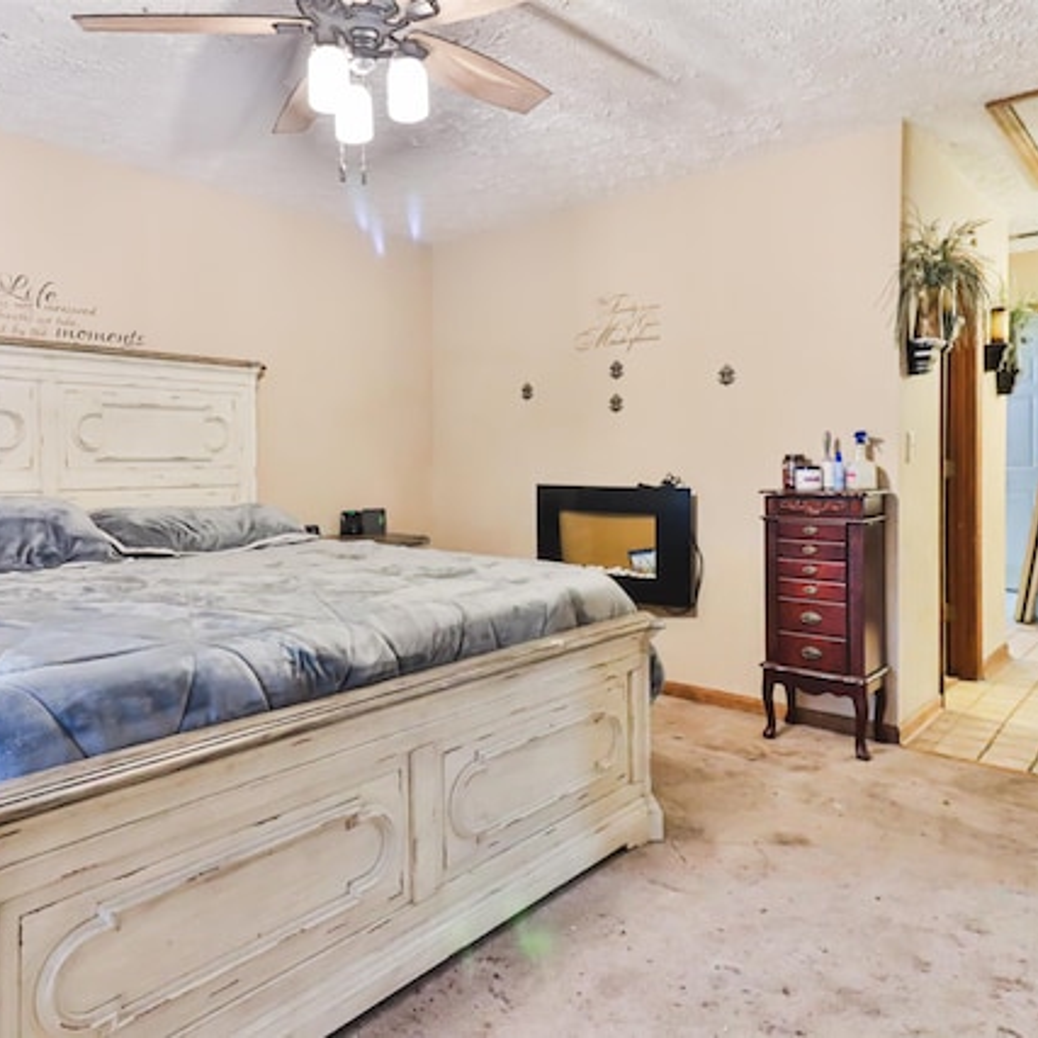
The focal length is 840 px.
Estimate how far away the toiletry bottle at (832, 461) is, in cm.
334.6
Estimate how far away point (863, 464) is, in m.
3.326
